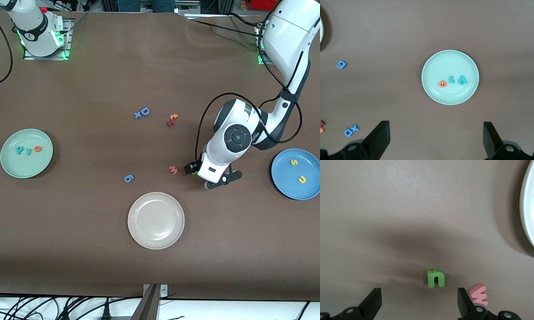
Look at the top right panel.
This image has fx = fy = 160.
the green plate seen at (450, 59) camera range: 21.8 inches
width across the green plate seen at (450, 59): 7.9 inches
